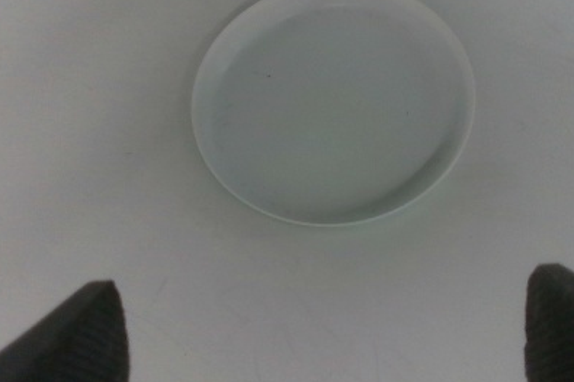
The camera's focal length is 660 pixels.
how far to the white bowl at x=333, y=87 from the fingertips
[millimeters] No need to be exact. Number only.
=> 352
